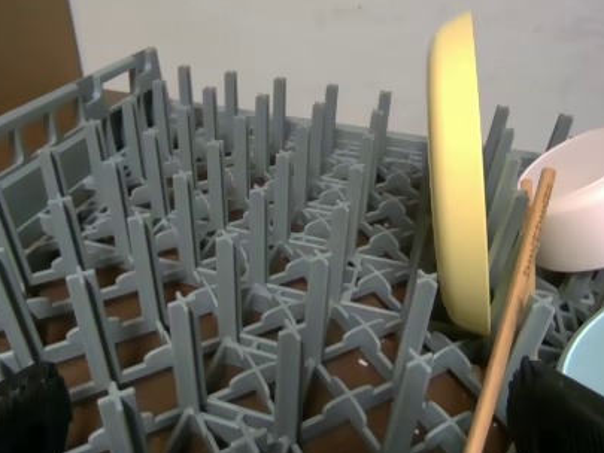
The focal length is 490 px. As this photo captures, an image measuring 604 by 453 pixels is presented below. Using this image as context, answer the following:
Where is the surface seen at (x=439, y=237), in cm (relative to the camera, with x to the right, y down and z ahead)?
(6.3, 0.5, 22.5)

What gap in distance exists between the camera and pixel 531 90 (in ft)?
1.771

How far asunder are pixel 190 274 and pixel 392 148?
0.279m

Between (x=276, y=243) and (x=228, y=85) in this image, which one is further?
(x=228, y=85)

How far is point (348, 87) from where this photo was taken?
59.6 cm

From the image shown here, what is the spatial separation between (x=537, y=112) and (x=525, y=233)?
345 mm

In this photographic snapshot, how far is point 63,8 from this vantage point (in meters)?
0.639

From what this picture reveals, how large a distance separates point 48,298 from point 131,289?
54 millimetres

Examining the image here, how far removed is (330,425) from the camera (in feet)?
0.862

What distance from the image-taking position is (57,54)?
0.646m

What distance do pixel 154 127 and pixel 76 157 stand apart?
13.3 cm

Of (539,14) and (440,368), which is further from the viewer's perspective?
(539,14)

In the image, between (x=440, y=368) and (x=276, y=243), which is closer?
(x=440, y=368)

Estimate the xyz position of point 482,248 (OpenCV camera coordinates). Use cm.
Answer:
(7.9, 0.9, 21.5)

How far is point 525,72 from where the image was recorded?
0.533 metres

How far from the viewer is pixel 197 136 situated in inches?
21.38

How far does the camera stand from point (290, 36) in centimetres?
58.5
